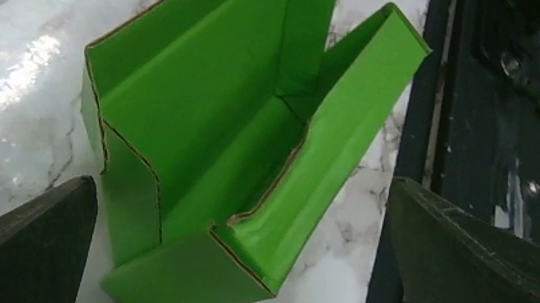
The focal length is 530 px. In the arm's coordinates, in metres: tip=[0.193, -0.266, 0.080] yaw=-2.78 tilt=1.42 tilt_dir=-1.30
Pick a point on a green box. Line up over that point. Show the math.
Green box: at (230, 127)
Where the gripper would land: (240, 189)
Error right in the image ≈ 0.021 m
Error up in the image ≈ 0.050 m
Image right, in the arm's axes = (cos(yaw), sin(yaw)) = (cos(-2.78), sin(-2.78)) = (-0.935, -0.354)
Image up, in the arm's axes = (-sin(yaw), cos(yaw)) = (0.354, -0.935)
Move = error right × image right + error up × image up = 0.021 × (-0.935, -0.354) + 0.050 × (0.354, -0.935) = (-0.002, -0.054) m
New position = tip + move = (0.193, -0.266) + (-0.002, -0.054) = (0.191, -0.320) m
Distance to move = √((-0.002)² + (-0.054)²) = 0.054 m
Lined up before moving (within 0.02 m)? 0.054 ≥ 0.02, so no
